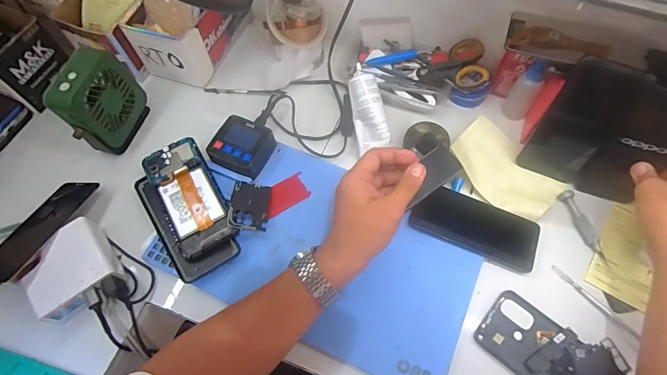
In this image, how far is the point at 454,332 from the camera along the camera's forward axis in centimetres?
41.5

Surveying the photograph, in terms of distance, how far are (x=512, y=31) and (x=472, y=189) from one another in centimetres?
19.8

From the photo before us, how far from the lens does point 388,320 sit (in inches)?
16.65

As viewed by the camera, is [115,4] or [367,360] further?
[115,4]

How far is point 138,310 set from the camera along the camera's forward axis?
0.445 m

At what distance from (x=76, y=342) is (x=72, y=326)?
2.1cm

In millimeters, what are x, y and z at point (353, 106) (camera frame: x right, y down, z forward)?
(28, -111, 525)

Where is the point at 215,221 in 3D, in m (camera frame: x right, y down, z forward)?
(-0.141, 0.042, 0.459)

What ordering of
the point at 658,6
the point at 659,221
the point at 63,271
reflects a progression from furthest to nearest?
1. the point at 63,271
2. the point at 659,221
3. the point at 658,6

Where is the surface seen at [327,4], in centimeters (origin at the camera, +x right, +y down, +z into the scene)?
(-0.8, -26.1, 55.7)

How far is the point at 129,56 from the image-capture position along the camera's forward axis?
56.5cm

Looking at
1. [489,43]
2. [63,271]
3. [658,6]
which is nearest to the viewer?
[658,6]

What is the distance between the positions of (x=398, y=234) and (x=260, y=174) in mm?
199

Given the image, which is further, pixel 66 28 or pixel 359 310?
pixel 66 28

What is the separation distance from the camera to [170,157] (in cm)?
50.2

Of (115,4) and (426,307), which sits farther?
(115,4)

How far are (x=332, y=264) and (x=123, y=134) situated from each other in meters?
0.362

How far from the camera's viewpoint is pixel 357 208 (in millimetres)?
375

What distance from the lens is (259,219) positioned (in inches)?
18.64

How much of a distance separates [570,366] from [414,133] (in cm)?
33.6

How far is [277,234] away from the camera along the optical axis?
475 mm

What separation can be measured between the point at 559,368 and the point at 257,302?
334 millimetres

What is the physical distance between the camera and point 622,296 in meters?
0.428
